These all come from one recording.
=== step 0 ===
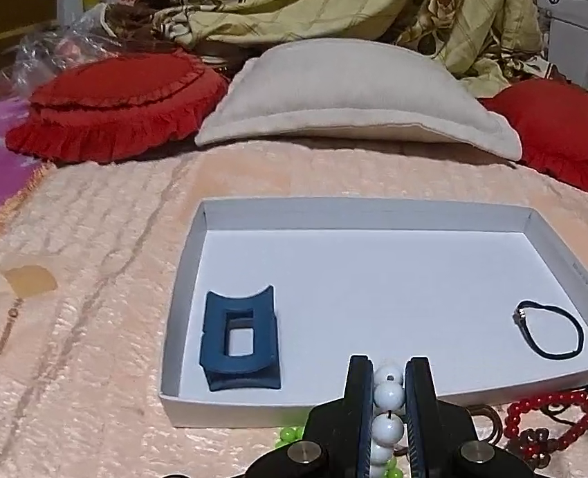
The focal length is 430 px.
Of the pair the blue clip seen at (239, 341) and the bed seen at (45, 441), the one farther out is the blue clip.
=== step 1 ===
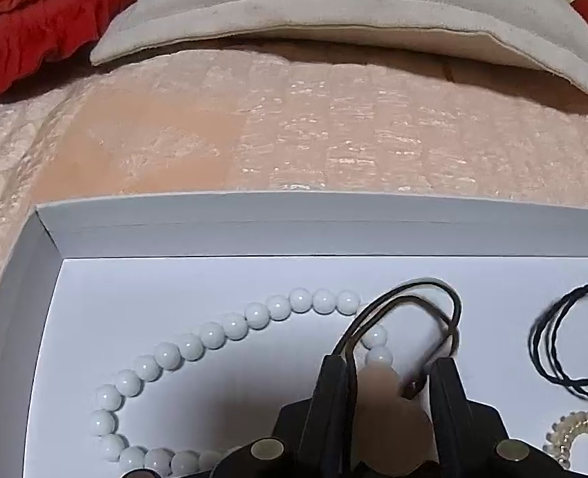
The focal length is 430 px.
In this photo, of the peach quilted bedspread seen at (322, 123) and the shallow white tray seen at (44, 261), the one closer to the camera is the shallow white tray.
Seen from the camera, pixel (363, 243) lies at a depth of 0.17 m.
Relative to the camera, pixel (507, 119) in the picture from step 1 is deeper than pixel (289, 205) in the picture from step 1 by 0.11 m.
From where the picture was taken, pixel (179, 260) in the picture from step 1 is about 0.18 m away.
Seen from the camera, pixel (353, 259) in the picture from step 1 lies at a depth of 0.18 m.
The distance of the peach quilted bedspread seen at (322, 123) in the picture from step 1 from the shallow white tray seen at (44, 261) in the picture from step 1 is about 0.17 m.
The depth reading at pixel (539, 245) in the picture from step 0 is 0.38 m.
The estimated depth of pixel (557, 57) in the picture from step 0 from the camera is 1.12 m.
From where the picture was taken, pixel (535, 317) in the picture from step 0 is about 0.31 m away.
